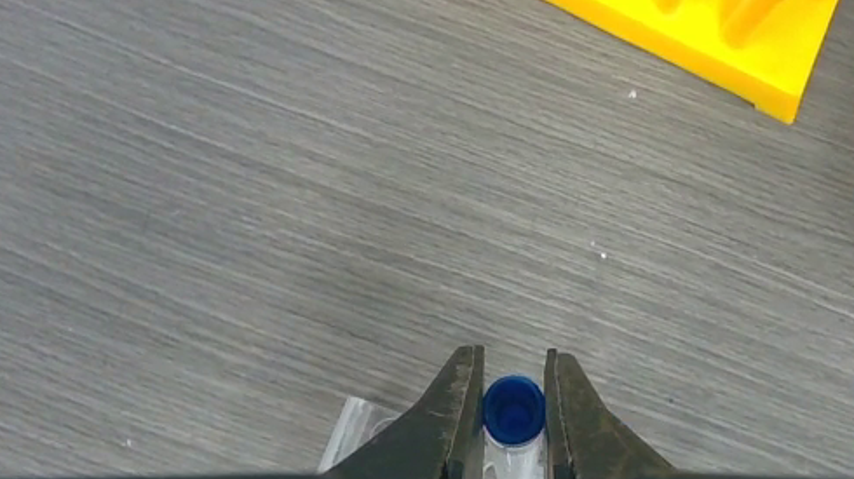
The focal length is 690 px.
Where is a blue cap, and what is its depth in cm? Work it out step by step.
Location: (515, 399)
Edge pixels: (514, 375), (514, 445)
Apparent span = 445 - 375 = 70 px
Actual span ≈ 1.3 cm
Distance = focal length × actual span / apparent span = 690 × 1.3 / 70 = 12.8 cm
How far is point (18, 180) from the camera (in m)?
0.25
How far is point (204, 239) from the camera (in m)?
0.26
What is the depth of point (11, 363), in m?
0.24
